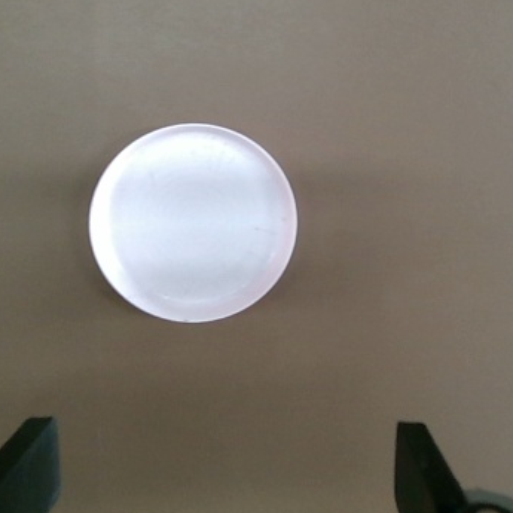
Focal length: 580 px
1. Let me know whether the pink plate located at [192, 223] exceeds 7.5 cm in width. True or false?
True.
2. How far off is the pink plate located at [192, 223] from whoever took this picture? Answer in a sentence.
Seen from the camera, the pink plate located at [192, 223] lies at a depth of 21.1 in.
